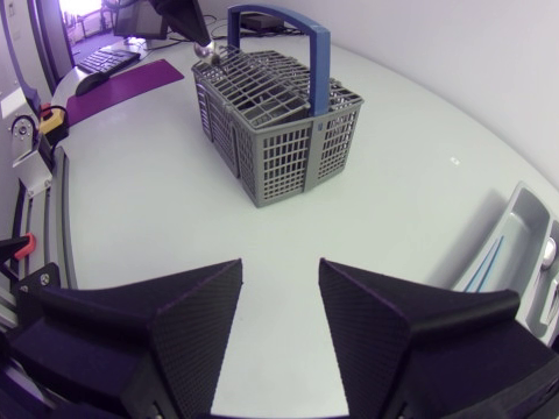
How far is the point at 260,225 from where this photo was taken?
0.316 metres

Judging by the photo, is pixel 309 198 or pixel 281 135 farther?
pixel 309 198

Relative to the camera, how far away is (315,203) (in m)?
0.339

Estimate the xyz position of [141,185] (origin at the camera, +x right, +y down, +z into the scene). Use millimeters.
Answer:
(-204, -33, 353)

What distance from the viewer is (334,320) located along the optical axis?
0.357ft

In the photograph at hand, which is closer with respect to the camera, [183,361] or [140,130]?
[183,361]

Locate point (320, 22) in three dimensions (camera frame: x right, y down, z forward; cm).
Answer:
(15.4, -70.2, 80.9)

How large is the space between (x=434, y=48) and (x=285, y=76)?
540 millimetres

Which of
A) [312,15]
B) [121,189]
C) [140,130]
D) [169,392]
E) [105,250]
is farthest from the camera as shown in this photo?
[312,15]

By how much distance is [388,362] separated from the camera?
6.0 centimetres

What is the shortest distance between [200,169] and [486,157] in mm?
555

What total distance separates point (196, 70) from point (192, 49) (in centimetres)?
60.3

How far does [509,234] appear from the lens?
0.302m

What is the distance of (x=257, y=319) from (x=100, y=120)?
54.7 centimetres

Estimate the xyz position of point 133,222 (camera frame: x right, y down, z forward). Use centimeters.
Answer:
(-19.2, 2.0, 31.1)

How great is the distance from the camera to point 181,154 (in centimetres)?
39.7

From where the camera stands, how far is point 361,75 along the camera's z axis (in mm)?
629

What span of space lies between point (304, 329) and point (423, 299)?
19.7 centimetres

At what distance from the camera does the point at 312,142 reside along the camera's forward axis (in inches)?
10.87

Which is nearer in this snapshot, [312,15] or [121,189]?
[121,189]

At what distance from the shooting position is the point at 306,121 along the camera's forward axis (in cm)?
25.0

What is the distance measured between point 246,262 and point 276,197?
3.56 inches

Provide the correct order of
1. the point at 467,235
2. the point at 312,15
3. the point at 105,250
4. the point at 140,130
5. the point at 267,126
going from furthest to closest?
the point at 312,15, the point at 140,130, the point at 467,235, the point at 105,250, the point at 267,126
